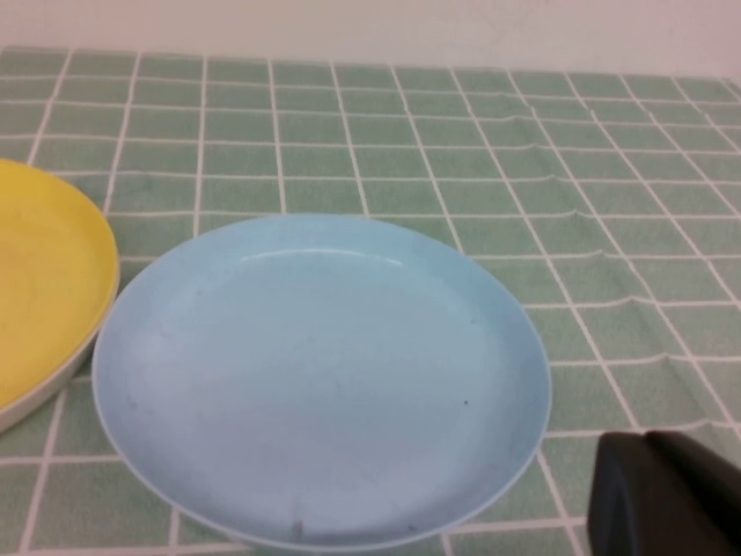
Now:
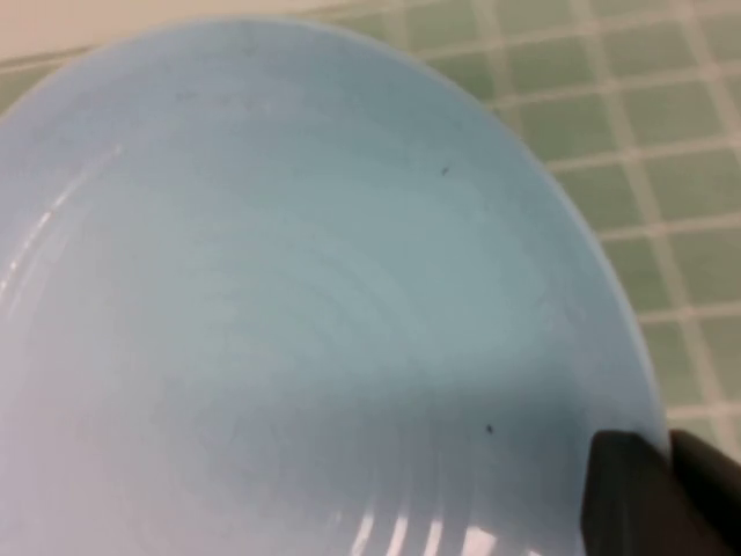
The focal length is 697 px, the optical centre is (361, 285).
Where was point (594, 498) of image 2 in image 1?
on the gripper
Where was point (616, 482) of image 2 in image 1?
on the gripper
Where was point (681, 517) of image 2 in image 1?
on the gripper
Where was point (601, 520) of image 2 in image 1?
on the gripper
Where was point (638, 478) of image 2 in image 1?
on the gripper
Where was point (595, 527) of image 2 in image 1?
on the gripper
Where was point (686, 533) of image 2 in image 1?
on the gripper
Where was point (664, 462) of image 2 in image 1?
on the gripper
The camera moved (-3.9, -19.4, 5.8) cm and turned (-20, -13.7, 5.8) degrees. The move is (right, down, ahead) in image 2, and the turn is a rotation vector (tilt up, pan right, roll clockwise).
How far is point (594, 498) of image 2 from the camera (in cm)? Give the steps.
Match in image 1: it moves with the camera, so can't triangulate
Depth ~ 11.0 cm
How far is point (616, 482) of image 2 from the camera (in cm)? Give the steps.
Match in image 1: it moves with the camera, so can't triangulate
Depth ~ 9.6 cm
